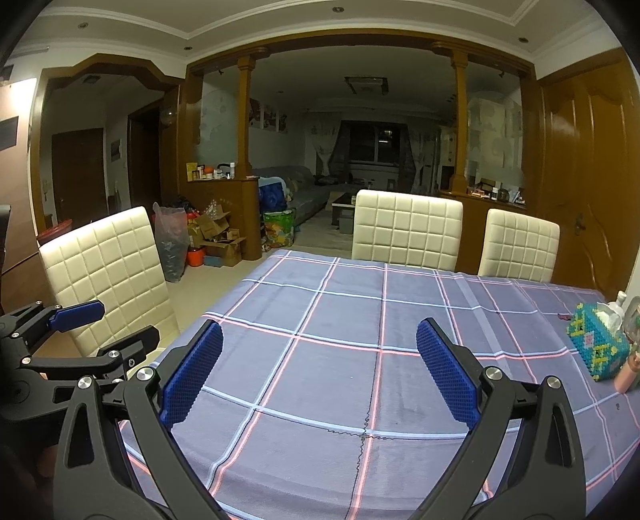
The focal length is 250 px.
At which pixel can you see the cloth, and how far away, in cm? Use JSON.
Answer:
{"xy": [359, 303], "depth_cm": 53.1}

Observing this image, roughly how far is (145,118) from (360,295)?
3681 millimetres

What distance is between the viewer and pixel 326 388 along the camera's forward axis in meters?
0.32

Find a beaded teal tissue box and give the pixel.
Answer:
(598, 344)

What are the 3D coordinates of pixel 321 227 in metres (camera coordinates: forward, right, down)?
(3.687, 0.029, -0.435)

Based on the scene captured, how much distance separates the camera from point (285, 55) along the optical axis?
2.30m

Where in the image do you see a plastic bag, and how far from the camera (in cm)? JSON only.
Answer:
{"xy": [171, 240], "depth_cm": 203.3}

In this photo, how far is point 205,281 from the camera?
2.11 metres

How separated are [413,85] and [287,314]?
4.16 metres

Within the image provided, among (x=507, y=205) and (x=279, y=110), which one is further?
(x=279, y=110)

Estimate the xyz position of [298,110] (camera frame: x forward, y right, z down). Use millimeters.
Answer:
(4876, -471, -3305)

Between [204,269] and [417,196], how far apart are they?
2.17 meters

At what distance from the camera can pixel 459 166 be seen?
1.74 m

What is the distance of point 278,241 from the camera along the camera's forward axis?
2849mm

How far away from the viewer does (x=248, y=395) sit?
299 mm

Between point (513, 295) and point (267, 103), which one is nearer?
point (513, 295)

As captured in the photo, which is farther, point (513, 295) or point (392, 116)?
point (392, 116)

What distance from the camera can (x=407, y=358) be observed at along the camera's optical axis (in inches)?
14.64

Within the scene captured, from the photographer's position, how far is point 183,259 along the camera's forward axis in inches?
85.69

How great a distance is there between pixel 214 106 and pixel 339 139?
3.26m
